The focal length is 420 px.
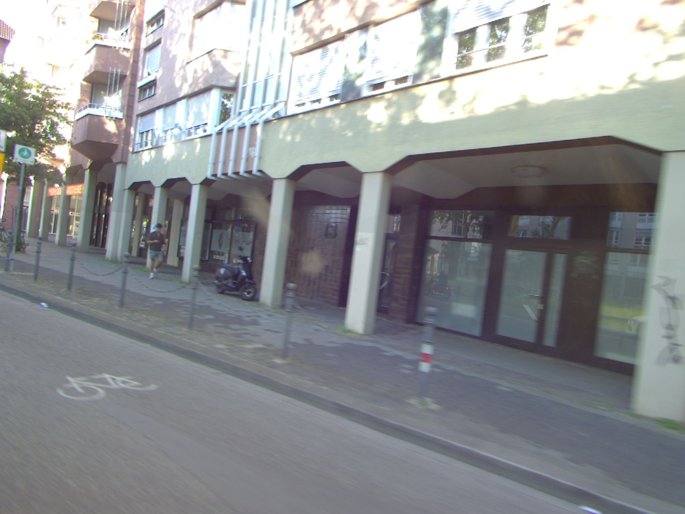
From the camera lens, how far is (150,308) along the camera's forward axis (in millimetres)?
8629

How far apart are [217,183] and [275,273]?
5.00 metres

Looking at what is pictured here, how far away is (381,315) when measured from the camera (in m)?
11.5

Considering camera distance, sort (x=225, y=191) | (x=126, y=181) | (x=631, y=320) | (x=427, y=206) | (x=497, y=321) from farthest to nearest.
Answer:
(x=126, y=181), (x=225, y=191), (x=427, y=206), (x=497, y=321), (x=631, y=320)

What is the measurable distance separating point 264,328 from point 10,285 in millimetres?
5976

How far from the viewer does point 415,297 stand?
34.9 feet

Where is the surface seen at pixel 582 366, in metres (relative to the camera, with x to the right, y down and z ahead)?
(4.47, 1.95, 7.62)

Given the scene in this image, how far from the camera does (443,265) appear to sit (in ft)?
33.6

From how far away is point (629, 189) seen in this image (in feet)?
24.8

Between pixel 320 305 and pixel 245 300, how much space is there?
7.31ft

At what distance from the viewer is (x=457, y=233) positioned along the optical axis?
12.4 meters

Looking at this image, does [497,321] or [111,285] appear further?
[111,285]

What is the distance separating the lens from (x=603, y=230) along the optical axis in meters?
7.79

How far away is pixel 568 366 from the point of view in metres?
7.39

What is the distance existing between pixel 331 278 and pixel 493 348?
18.0ft

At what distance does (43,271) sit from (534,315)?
13.1 m

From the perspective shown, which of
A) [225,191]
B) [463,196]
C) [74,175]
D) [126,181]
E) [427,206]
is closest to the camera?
[463,196]

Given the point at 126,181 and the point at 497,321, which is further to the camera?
the point at 126,181

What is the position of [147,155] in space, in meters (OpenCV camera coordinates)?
(-7.78, -3.89, 17.36)

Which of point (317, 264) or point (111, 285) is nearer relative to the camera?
point (111, 285)

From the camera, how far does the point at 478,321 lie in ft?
31.2

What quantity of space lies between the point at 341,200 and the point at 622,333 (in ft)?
25.7

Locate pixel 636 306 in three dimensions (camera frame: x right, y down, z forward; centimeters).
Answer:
(529, 85, 734)
